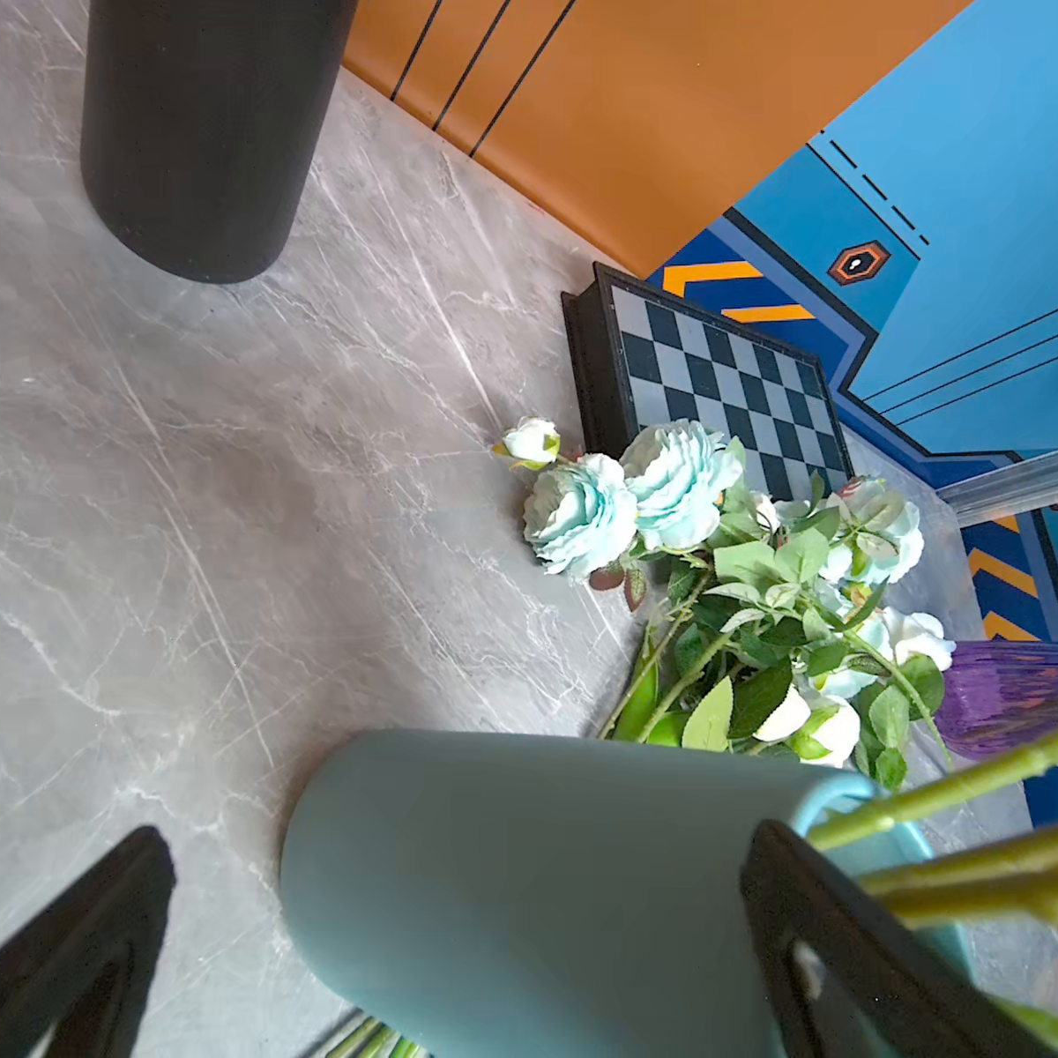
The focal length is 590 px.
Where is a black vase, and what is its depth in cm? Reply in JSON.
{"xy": [207, 75], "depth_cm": 21.9}
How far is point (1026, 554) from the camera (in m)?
0.751
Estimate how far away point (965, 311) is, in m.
0.568
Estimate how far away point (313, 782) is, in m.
0.254
